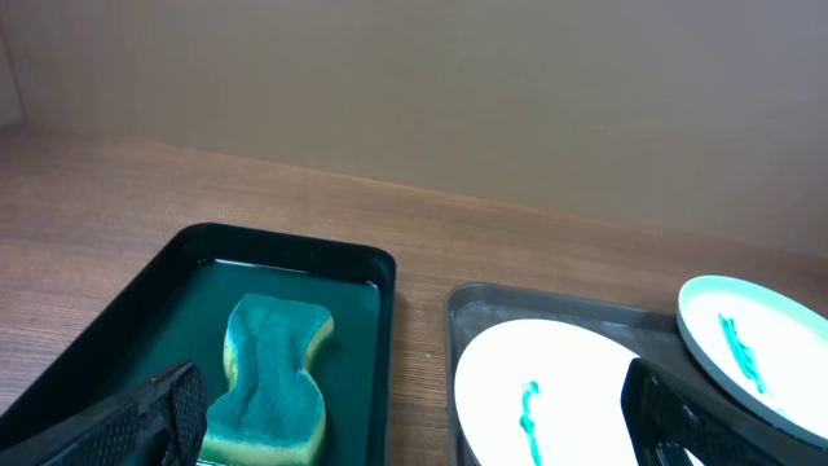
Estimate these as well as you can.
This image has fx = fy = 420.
Between the large tray @ (484, 304) and the sponge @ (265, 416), my fingertips are closest to the sponge.
